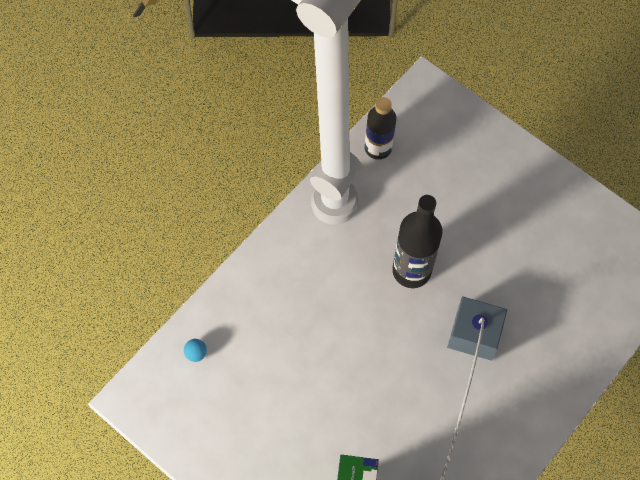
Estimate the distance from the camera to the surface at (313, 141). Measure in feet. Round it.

About 10 ft.

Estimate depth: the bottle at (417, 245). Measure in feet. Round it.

About 7 ft.

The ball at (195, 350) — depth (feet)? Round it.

About 7 ft.

